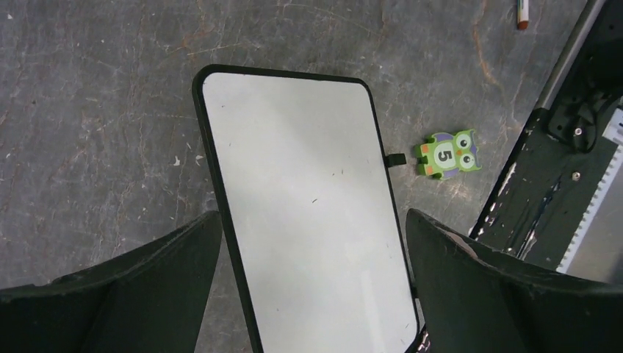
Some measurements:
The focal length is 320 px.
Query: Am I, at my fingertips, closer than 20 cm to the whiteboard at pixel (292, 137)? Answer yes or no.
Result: yes
